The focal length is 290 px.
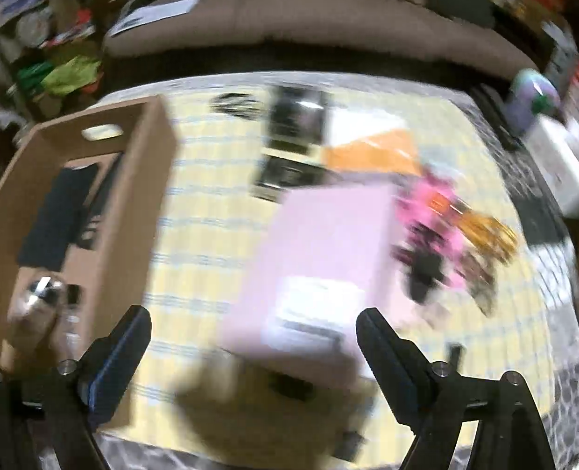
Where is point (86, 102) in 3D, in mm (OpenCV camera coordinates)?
(-943, -634, 1006)

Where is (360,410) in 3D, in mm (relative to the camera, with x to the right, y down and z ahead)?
(69, 158, 221)

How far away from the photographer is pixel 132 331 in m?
0.085

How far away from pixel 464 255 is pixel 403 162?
136 mm

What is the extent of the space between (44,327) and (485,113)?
803 mm

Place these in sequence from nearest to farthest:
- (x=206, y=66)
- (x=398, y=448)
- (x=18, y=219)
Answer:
(x=398, y=448) < (x=18, y=219) < (x=206, y=66)

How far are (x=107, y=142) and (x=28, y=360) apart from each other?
1.064 feet

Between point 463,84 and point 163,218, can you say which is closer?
point 163,218

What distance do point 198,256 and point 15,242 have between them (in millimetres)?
275

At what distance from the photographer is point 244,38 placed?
775mm

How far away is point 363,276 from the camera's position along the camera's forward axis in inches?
7.96

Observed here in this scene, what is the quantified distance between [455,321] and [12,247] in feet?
1.817

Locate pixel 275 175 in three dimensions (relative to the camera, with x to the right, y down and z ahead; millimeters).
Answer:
(-15, -67, 318)

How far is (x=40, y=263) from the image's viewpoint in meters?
0.263

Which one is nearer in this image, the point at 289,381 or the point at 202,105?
the point at 289,381

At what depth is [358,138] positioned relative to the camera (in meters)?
0.318

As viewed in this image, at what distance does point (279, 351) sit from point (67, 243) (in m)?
0.295

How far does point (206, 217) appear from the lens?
1.030ft

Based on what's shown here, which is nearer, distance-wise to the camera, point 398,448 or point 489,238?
point 398,448

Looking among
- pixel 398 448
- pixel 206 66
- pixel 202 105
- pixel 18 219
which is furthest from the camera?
pixel 206 66

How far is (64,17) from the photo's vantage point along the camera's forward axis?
33.02 inches

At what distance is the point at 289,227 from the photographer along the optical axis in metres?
0.257

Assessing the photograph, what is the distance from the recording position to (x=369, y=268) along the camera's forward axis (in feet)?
0.667
